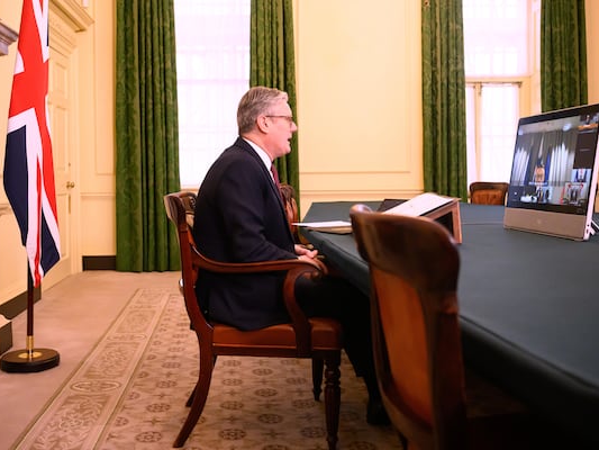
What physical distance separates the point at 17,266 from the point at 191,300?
3145 millimetres

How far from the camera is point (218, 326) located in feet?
8.25

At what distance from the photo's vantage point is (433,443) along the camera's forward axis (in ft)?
3.94

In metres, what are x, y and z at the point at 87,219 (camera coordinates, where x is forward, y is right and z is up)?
(7.59, -2.35, 0.06)

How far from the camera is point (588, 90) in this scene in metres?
7.86

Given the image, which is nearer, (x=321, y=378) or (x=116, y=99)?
(x=321, y=378)

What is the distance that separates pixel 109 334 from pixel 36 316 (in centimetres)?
87

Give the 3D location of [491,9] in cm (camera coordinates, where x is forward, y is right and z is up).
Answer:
(797, 225, 252)

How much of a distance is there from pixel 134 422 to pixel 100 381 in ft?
2.17

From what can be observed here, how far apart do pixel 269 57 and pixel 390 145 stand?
168 cm

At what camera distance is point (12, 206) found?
3717 mm

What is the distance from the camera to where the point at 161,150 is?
7416 mm

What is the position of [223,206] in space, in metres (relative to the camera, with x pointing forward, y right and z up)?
(2.55, -0.28, 0.07)

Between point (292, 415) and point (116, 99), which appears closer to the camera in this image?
point (292, 415)

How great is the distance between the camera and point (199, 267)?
101 inches

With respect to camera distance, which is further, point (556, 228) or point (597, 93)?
point (597, 93)

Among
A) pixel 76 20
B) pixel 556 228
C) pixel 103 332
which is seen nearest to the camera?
pixel 556 228

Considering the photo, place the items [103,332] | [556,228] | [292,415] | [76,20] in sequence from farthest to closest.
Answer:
1. [76,20]
2. [103,332]
3. [292,415]
4. [556,228]

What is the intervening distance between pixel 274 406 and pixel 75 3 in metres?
5.15

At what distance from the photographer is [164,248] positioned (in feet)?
24.4

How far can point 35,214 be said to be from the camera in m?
3.74

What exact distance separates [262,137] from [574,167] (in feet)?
4.07

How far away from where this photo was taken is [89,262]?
758cm
